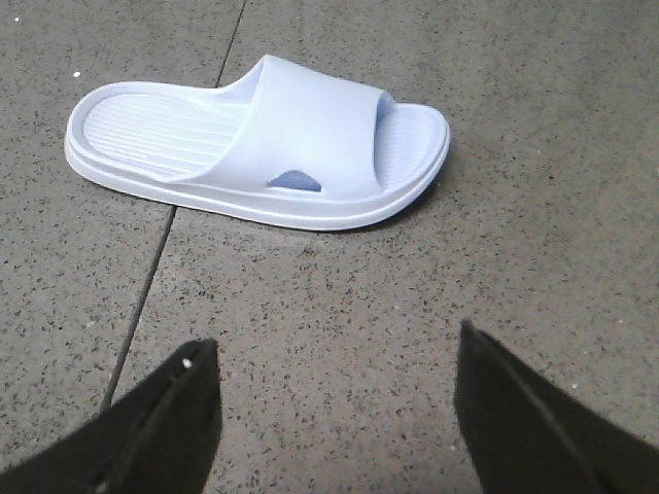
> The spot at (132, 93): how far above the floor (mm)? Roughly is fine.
28 millimetres
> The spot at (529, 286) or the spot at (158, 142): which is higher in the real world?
the spot at (158, 142)
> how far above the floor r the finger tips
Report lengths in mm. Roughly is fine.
127 millimetres
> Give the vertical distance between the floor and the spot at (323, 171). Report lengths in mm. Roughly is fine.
34 millimetres
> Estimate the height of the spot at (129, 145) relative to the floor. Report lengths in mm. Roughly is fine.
23 millimetres
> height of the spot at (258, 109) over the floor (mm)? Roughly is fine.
56 millimetres
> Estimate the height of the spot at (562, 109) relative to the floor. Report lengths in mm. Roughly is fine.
0 millimetres
